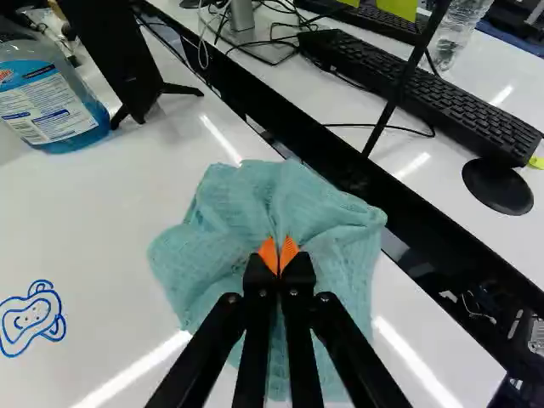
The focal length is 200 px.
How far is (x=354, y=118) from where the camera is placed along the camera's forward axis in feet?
1.045

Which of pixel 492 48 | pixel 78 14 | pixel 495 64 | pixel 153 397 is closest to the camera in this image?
pixel 153 397

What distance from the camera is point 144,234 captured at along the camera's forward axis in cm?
22.8

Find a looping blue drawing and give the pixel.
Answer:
(31, 319)

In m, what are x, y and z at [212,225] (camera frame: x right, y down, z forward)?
(-0.067, 0.014, 0.205)

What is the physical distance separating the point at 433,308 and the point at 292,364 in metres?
0.173

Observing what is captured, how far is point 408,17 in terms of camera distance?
12.74 inches

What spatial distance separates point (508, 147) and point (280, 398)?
15.06 inches

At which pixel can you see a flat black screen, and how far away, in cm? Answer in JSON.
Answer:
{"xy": [110, 42], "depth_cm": 20.0}

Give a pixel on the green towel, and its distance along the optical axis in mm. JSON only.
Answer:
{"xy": [212, 204], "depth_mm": 214}

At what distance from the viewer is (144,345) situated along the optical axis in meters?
0.175

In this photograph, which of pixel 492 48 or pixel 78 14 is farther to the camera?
pixel 492 48

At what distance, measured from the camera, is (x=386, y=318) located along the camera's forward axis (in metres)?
0.185

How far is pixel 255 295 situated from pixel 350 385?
0.212ft

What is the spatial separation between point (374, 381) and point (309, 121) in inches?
12.55

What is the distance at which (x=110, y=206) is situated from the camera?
0.807 feet

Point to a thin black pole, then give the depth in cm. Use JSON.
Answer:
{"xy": [392, 104], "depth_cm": 21.2}

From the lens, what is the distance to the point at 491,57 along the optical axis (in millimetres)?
428

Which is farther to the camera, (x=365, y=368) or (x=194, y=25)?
(x=194, y=25)

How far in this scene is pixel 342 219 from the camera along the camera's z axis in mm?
210

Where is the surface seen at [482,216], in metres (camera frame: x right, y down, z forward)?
(0.239, 0.006, 0.235)
